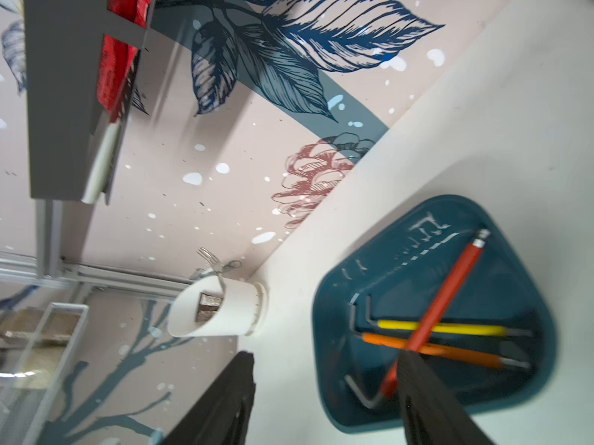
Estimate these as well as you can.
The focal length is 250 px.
If the end effector travels 0.32 meters straight along where it's pointed, does it stop short of the red hex key at pixel (x=444, y=301)? Return a boolean. False
How far left or right should I steer the arm to line up with the red hex key at pixel (x=444, y=301) (meters)? 0.120 meters to the right, more or less.
